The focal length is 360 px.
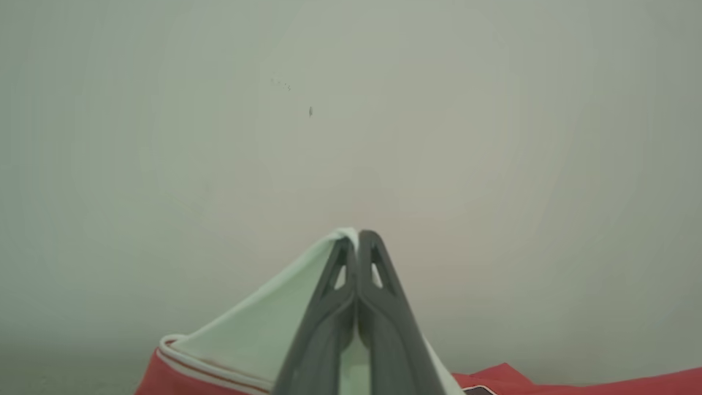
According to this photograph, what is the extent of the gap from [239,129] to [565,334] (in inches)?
23.33

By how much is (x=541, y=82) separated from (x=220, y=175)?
378 mm

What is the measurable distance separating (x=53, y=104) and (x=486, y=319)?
0.57 m

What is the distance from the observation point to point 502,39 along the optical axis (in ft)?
1.28

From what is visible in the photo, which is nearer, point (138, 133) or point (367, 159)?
point (138, 133)

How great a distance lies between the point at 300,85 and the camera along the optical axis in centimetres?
35.5

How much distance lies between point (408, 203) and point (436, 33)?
0.609 ft

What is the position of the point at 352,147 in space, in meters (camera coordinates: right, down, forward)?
(0.002, -0.053, 0.387)

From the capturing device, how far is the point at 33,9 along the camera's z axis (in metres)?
0.28

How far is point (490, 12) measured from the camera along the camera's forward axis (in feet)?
1.25

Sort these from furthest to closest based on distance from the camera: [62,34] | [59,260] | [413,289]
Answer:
[413,289] > [59,260] > [62,34]

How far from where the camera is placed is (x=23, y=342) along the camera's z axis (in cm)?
36.1

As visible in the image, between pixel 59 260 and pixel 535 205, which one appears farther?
pixel 535 205

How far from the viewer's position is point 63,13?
0.952ft

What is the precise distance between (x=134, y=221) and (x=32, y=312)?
0.15 meters

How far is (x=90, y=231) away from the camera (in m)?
0.35

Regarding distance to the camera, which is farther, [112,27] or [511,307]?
[511,307]

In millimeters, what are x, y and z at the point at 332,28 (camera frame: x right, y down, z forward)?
(-17, -162, 346)

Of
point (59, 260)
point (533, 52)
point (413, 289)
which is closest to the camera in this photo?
point (59, 260)

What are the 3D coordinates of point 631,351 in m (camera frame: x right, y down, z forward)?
(0.528, 0.290, 0.641)

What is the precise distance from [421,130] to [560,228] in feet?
0.88

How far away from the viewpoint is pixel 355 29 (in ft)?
1.15

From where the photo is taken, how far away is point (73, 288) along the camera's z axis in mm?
358
